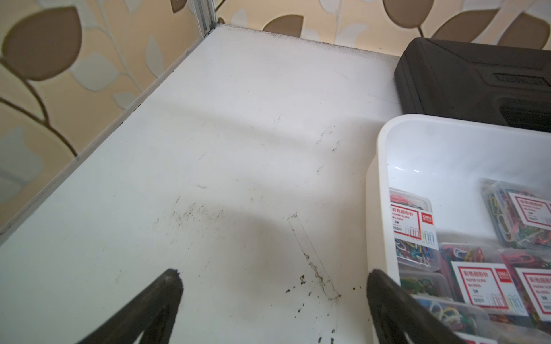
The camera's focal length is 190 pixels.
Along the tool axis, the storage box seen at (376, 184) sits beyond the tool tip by 0.086 m.
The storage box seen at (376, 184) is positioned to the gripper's right.
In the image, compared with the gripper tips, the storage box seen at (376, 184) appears higher.
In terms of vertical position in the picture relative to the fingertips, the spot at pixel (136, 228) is further up.
